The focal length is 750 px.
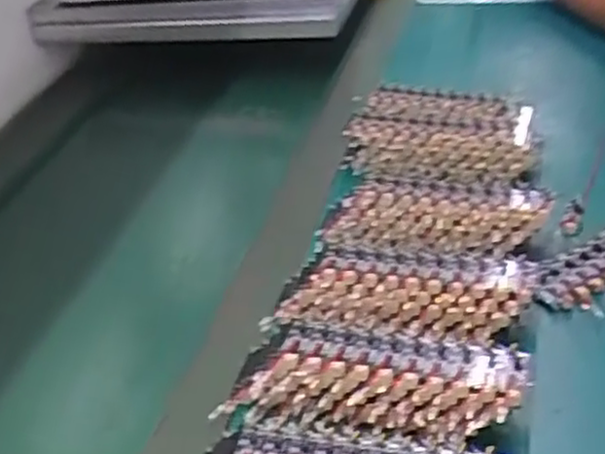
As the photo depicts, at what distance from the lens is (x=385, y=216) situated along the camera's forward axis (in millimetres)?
615

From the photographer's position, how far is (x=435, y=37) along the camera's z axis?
0.853 metres

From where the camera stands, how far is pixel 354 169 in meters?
0.704

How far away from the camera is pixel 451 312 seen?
20.73 inches

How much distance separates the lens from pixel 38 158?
87.0 cm

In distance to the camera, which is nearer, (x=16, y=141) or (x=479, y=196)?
(x=479, y=196)

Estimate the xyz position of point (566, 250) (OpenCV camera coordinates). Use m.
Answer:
(0.212, 0.019, 0.599)

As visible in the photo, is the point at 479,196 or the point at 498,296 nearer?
the point at 498,296

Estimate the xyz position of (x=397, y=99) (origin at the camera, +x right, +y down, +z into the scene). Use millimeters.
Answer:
(98, -131, 775)

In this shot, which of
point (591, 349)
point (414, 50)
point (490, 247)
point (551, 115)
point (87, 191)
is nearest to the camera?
point (591, 349)

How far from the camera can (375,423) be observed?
46.1cm

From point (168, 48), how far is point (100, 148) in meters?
0.148

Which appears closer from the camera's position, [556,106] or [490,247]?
[490,247]

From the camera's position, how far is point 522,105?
772 mm

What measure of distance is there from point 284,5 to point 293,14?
0.53 inches

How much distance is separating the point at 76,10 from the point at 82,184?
21.2cm

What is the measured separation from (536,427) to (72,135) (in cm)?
62.1

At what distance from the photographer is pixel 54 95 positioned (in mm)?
831

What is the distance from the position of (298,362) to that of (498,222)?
0.207 m

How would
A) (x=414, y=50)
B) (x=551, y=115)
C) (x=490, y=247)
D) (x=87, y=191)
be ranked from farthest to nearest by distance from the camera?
(x=87, y=191) → (x=414, y=50) → (x=551, y=115) → (x=490, y=247)

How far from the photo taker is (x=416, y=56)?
82.7 cm

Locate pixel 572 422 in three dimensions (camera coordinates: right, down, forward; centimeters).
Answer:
(17.2, 12.5, 47.4)

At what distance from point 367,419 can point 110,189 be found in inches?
22.84
